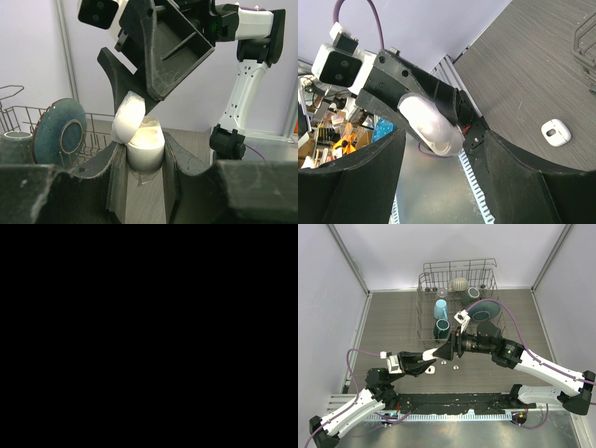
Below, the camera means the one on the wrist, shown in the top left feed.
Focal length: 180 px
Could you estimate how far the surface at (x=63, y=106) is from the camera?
0.472 m or so.
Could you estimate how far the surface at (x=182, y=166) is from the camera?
0.077 m or so.
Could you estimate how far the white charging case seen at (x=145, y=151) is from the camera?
0.108 m or so.
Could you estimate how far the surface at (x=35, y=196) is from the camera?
0.031 m or so.
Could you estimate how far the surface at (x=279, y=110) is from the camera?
0.724 m or so.
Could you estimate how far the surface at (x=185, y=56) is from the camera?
0.164 m or so.
